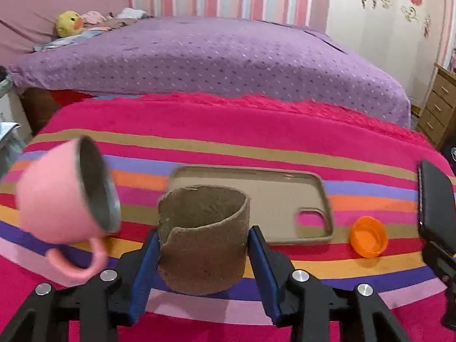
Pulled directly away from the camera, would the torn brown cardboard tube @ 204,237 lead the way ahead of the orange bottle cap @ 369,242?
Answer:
No
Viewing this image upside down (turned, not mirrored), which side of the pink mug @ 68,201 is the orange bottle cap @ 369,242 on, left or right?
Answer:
Left
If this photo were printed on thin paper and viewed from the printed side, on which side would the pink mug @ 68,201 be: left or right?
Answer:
Left
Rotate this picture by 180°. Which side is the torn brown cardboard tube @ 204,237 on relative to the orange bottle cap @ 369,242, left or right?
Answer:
Right
